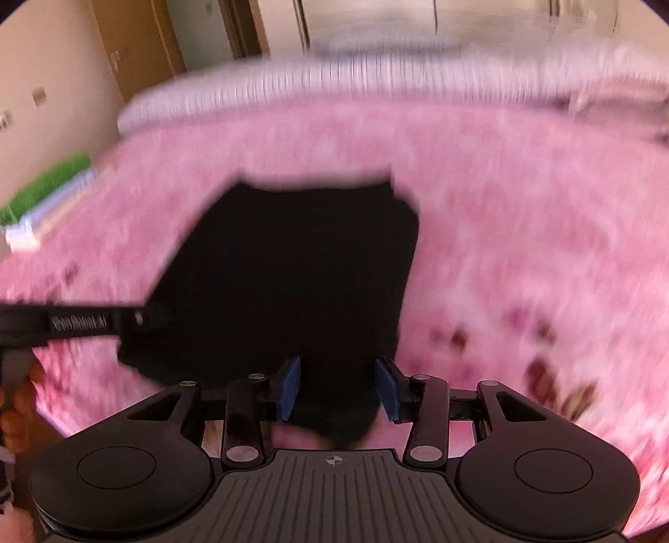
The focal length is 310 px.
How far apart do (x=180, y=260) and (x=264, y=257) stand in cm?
10.0

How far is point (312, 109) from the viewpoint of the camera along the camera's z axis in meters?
0.708

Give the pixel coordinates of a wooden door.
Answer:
(134,45)

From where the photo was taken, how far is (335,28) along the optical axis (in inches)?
61.21

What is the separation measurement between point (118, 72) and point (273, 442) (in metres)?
2.195

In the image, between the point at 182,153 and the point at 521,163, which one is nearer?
the point at 521,163

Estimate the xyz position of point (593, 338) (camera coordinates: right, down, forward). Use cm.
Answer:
(22.0, 4.2, 19.6)

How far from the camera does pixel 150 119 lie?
85.3 cm

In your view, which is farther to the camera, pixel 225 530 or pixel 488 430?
pixel 488 430

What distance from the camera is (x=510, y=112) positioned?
0.590 m

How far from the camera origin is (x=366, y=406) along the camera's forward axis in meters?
0.172

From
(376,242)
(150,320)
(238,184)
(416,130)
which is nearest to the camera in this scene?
(150,320)

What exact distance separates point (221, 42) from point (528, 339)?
3670 mm

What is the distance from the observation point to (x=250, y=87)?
726mm

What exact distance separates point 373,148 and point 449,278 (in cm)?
33.6

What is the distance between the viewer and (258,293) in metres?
0.214

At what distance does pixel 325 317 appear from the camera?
19.8cm

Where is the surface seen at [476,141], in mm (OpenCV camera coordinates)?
(261, -274, 488)
